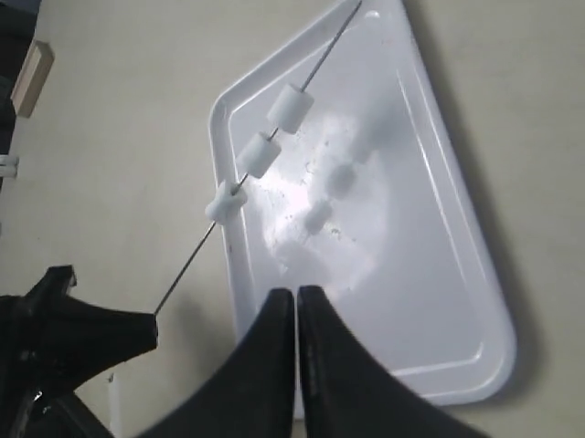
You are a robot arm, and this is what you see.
Q1. In this wrist-cam shot, is the tray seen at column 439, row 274 right of the fingers? Answer in JSON.
A1. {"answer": true}

Q2. Along the gripper's pointing direction, how far is the fingertip plane from the tray (centimeters)? Answer in JSON.
A2. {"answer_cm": 11.9}

